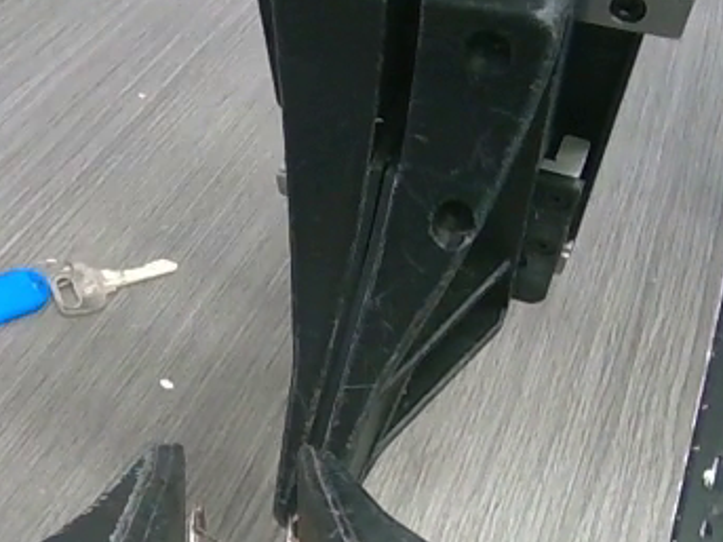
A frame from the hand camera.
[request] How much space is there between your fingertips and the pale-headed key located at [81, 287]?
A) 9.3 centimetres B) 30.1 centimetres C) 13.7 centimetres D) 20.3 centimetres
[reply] D
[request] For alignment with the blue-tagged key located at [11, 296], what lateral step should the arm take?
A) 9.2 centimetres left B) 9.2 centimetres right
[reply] A
